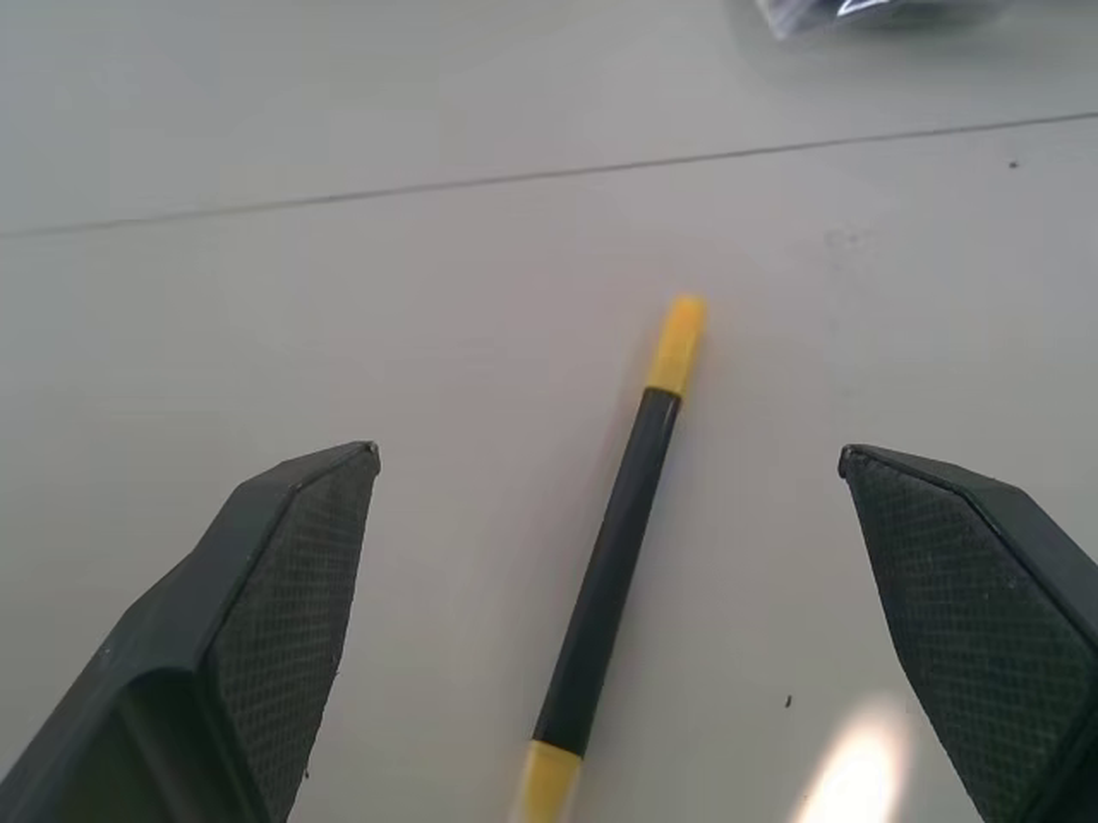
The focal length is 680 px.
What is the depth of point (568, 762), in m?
0.131
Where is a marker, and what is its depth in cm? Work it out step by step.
Pixel: (613, 554)
Endpoints: (590, 554), (634, 567)
Size in the image = √((634 - 590)² + (567 - 554)²) = 46 px
True size ≈ 1.0 cm
Distance = focal length · true size / size in the image = 680 · 1.0 / 46 = 14.8 cm
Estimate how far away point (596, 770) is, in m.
0.133
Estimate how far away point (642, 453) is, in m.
0.162
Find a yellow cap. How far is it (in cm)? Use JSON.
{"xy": [678, 331], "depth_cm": 18.2}
